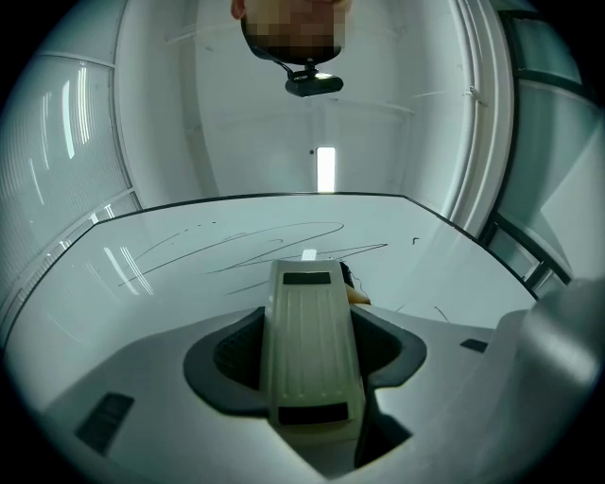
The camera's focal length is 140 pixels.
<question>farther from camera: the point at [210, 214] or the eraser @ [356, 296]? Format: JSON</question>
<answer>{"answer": "point at [210, 214]"}</answer>
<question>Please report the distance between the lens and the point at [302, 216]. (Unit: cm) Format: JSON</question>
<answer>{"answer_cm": 24.7}</answer>
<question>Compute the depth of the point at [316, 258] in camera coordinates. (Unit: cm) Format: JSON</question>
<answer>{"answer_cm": 16.4}</answer>
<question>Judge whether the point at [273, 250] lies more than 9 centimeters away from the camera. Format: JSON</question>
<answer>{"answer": true}</answer>
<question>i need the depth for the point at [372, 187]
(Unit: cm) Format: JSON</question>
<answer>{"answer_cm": 218.5}</answer>
